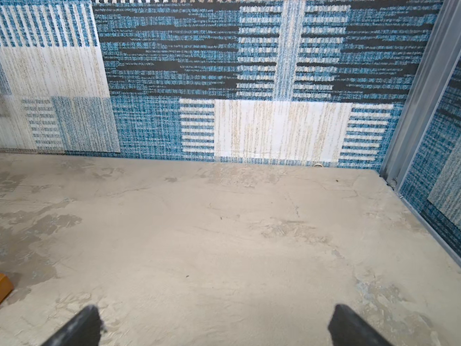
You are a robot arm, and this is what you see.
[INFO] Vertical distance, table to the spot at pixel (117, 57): 6.6 inches
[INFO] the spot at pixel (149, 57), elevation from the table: 6.7 inches
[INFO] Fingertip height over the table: 4.8 inches
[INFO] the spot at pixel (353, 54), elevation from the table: 7.0 inches
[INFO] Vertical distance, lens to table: 8.5 inches
